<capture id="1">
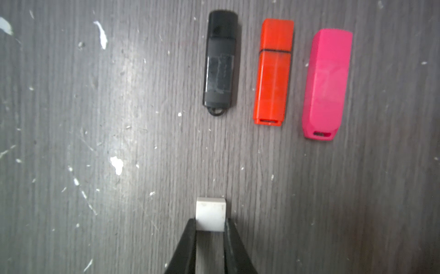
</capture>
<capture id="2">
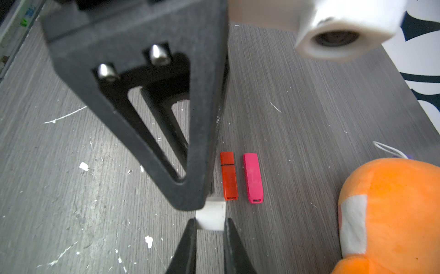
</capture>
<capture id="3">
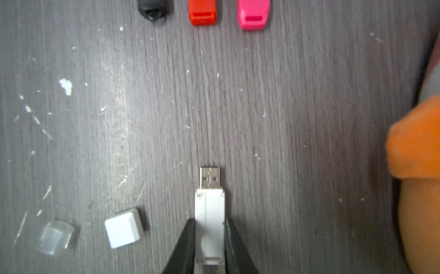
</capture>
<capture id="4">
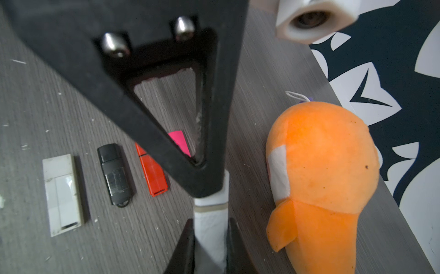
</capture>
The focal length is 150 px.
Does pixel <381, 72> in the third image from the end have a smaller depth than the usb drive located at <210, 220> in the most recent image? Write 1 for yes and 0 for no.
0
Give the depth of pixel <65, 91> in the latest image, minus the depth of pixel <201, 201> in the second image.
7.8 cm
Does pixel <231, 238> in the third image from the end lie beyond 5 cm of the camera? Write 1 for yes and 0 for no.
1
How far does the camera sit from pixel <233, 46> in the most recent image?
5.4 cm
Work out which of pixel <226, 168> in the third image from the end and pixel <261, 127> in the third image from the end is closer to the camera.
Pixel <226, 168> in the third image from the end
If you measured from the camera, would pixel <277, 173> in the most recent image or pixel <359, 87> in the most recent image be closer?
Pixel <277, 173> in the most recent image
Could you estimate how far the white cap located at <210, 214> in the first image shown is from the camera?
9.0 cm
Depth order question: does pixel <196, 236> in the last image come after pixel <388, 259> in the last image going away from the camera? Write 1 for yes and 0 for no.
0
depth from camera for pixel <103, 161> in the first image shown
9.6 cm
